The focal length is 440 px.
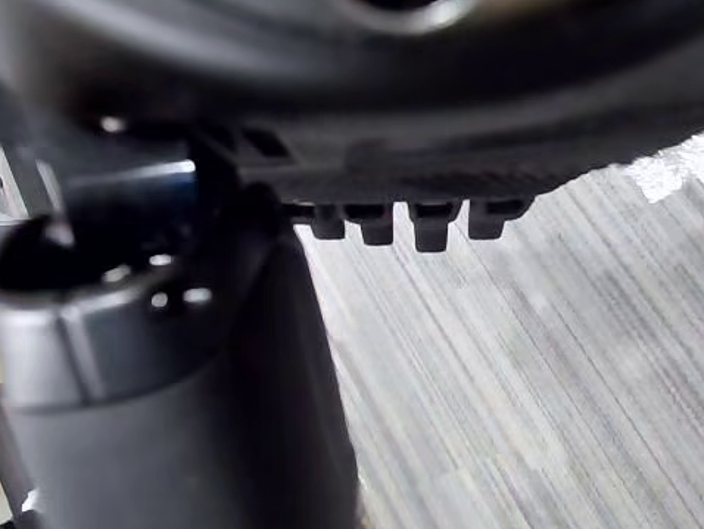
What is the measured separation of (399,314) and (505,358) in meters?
0.231

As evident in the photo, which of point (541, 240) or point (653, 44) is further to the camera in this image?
point (541, 240)

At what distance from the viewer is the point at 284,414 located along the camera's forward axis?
0.056m

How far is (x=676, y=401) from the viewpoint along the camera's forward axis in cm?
63.3

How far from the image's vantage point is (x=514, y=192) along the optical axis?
7.9cm

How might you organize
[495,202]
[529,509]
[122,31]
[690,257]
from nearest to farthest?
[122,31]
[495,202]
[690,257]
[529,509]

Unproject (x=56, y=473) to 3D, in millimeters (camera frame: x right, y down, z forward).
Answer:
(-31, 22, 48)

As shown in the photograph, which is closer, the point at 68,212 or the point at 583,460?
the point at 68,212

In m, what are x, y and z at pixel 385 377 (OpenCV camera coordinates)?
(0.076, 0.259, 1.005)

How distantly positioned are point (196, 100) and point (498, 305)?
2.573 feet

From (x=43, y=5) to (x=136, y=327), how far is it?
33 mm

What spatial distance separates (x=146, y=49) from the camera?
4.5 cm

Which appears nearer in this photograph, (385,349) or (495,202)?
(495,202)

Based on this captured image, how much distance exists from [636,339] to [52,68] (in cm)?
76.3

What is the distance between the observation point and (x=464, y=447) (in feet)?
2.978

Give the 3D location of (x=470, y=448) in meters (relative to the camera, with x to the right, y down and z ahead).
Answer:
(0.243, 0.378, 0.900)

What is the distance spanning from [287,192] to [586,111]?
42mm

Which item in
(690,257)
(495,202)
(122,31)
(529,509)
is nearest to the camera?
(122,31)

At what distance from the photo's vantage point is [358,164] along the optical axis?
6.1cm

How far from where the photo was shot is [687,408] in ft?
2.056

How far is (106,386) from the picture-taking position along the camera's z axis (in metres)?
0.045

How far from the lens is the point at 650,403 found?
0.656m
